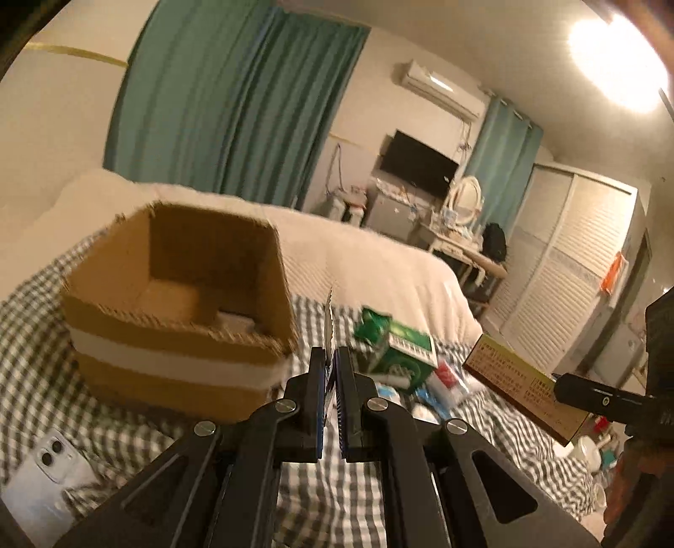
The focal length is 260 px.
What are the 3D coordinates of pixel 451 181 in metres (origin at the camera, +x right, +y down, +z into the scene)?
(1.231, -1.076, 2.229)

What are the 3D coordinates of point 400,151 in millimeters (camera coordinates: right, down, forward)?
(669, -1265, 2106)

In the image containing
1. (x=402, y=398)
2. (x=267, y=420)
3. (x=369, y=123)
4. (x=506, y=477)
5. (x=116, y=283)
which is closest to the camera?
(x=506, y=477)

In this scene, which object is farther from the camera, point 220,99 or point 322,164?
point 322,164

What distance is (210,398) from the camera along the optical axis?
20.5 cm

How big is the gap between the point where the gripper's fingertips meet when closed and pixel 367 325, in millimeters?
365

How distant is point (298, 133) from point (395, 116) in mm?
916

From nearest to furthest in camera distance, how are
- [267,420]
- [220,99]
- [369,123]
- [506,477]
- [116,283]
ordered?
[506,477] < [267,420] < [116,283] < [220,99] < [369,123]

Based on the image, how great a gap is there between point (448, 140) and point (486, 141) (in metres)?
0.478

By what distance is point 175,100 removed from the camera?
3.300 ft

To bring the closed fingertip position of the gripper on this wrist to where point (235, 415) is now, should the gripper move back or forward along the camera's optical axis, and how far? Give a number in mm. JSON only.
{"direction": "forward", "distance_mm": 98}

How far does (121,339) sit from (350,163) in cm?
239.2

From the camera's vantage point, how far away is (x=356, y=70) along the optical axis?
1772 millimetres

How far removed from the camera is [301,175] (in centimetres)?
228.2

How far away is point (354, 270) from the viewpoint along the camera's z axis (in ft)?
2.038

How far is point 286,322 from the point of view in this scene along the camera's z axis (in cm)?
23.3

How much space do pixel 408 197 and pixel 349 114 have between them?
97.7 centimetres

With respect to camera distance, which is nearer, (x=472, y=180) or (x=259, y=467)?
(x=259, y=467)

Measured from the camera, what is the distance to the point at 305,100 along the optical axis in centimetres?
194.2

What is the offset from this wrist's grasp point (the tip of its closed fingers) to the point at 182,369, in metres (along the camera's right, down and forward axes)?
(-0.115, 0.029, 0.048)

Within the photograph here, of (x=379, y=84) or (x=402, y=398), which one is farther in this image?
(x=379, y=84)

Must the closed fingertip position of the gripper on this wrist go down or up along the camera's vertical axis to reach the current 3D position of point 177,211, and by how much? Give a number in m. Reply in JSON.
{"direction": "up", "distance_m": 0.161}

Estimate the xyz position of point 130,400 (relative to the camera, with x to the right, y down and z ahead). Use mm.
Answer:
(-197, 110, 189)

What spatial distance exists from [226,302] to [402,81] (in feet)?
8.291

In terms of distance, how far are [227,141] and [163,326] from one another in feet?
8.171

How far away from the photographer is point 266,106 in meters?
1.954

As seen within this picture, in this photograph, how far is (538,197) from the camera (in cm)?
210.4
